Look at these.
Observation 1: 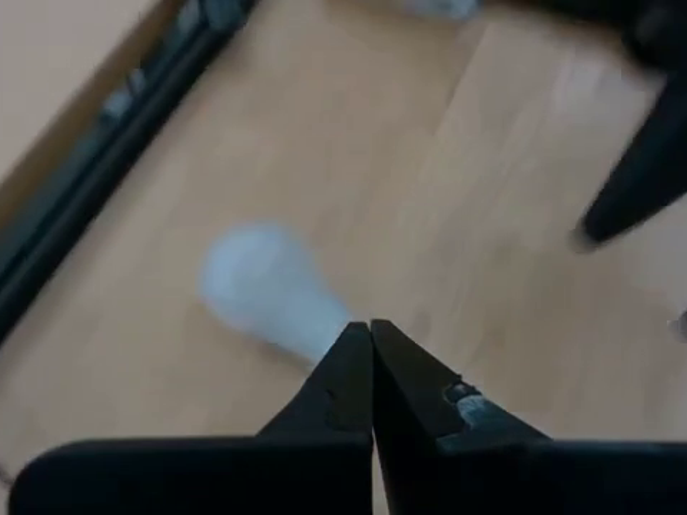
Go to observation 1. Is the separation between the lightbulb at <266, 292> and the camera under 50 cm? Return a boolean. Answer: True
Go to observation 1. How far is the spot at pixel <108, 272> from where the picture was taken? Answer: 26.2 cm.
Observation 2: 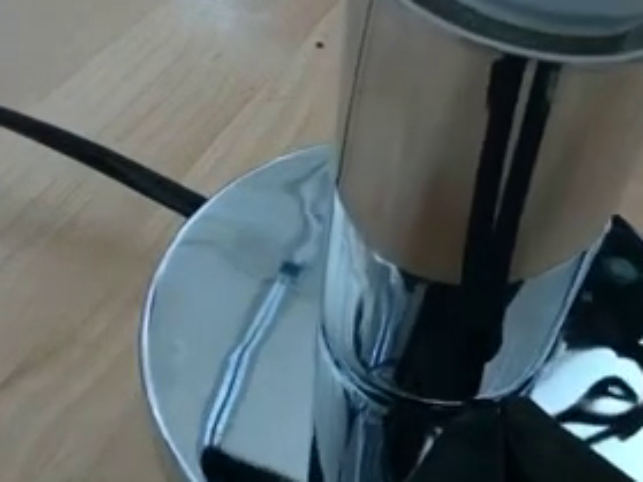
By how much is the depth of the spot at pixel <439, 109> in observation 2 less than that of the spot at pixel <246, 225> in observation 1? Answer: 19.1 cm.
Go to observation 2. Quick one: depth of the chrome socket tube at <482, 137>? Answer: 8.1 cm.
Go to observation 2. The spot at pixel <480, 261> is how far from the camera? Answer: 9.2 cm.
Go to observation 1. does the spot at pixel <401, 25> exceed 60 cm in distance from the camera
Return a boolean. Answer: False
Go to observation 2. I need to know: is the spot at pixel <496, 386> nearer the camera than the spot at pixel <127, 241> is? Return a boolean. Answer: True
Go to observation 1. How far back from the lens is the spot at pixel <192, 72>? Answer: 30.7 cm.
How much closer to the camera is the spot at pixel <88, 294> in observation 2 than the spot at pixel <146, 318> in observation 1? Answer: 7.0 cm.
